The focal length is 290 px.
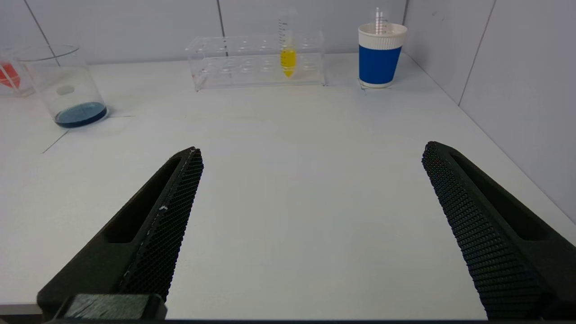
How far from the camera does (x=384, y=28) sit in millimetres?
491

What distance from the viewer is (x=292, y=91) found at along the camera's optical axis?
1.675 feet

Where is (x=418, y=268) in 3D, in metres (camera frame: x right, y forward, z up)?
(0.103, 0.234, -0.083)

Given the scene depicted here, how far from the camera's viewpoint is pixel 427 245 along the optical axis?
9.91 inches

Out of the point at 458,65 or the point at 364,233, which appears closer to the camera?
the point at 364,233

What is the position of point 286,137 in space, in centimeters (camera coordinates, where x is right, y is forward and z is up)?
(-0.5, 39.4, 3.8)

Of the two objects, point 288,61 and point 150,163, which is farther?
point 288,61

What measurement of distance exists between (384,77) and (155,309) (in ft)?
1.65

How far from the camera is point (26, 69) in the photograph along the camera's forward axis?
38.8cm

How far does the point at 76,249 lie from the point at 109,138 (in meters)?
0.20

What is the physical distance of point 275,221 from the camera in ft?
0.92

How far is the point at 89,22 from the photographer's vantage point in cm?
62.9

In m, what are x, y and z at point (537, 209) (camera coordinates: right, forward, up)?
(0.238, 0.279, -0.042)

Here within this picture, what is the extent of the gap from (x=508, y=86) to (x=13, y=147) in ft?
2.13

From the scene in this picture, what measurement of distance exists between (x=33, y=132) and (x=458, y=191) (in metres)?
0.56

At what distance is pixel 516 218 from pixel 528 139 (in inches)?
11.90

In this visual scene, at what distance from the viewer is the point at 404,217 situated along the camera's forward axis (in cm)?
27.8

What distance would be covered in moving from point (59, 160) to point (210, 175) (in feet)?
0.69

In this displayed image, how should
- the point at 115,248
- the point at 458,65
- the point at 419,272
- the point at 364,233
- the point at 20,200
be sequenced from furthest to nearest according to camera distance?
the point at 458,65 > the point at 20,200 > the point at 364,233 > the point at 419,272 > the point at 115,248

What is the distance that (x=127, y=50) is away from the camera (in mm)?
668

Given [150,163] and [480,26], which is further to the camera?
[480,26]

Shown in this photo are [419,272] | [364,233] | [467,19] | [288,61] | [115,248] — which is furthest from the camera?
[288,61]

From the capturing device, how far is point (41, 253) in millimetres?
262
